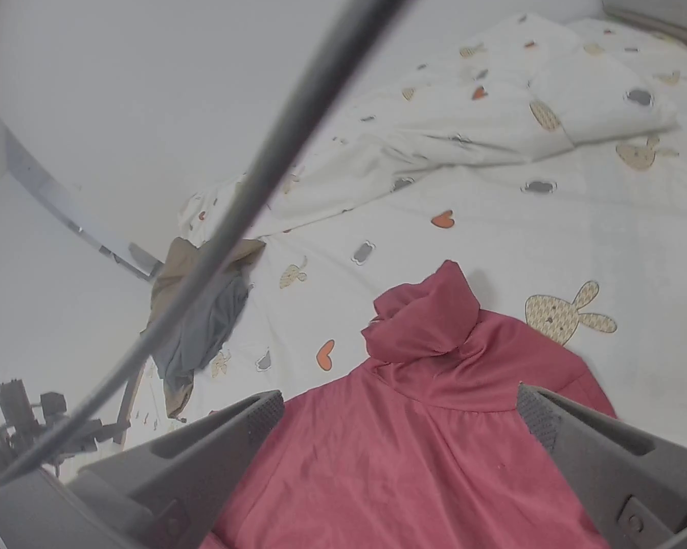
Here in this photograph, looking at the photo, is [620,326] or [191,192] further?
[191,192]

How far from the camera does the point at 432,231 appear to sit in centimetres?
35.7

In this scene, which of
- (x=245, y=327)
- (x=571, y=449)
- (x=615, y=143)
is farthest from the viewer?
(x=245, y=327)

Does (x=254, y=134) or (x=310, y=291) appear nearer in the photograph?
(x=310, y=291)

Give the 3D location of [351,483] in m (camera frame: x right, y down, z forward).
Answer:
(-0.001, 0.213, 0.233)

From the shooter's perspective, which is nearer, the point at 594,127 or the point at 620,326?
the point at 620,326

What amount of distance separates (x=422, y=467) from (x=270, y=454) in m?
0.215

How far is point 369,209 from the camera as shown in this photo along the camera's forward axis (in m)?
0.495

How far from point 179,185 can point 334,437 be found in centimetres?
148.3

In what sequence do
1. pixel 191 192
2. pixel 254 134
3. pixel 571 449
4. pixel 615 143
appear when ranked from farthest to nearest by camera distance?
pixel 191 192, pixel 254 134, pixel 615 143, pixel 571 449

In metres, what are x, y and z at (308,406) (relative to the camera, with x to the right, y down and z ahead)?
(-0.048, 0.165, 0.320)

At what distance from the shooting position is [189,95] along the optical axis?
889mm

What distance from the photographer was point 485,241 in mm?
290

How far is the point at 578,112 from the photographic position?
0.727ft

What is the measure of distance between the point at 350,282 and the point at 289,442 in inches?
9.47

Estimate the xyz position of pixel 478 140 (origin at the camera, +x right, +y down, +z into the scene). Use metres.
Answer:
(0.194, -0.201, 0.332)

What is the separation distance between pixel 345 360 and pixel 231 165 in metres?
1.133

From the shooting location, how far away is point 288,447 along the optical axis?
0.309 metres

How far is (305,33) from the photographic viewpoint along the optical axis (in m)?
0.670

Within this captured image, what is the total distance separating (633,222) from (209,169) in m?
1.458

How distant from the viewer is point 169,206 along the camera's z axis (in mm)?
1435

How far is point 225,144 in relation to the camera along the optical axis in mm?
1065

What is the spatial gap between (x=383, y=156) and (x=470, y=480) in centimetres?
47.9
